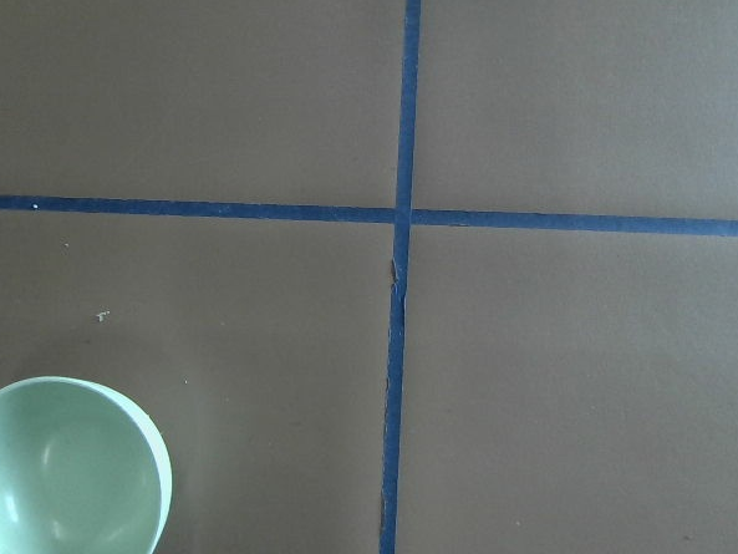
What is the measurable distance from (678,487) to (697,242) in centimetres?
15.4

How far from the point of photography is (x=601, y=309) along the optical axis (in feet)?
1.210

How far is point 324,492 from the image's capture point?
1.227 ft

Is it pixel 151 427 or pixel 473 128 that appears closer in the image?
pixel 151 427

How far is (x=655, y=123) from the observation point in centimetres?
37.2

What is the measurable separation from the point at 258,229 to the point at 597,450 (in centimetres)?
26.0

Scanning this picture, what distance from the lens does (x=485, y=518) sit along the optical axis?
367mm

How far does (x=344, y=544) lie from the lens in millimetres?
372

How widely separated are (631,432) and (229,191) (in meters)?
0.303

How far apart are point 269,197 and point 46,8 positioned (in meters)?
0.210

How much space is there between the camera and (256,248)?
1.257 feet

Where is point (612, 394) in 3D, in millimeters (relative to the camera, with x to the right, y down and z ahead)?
(154, 74, 366)

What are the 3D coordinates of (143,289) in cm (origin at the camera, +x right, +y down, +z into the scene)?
(-15.2, 0.8, 38.7)

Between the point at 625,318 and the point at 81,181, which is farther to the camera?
the point at 81,181

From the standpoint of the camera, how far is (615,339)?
1.206 ft

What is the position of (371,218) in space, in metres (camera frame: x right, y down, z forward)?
(0.002, -0.039, 0.380)

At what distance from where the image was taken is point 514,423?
1.210 feet

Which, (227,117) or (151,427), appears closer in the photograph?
(151,427)

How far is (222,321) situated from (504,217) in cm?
19.8

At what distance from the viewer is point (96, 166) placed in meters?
0.392

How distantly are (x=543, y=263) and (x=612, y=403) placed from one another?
98mm
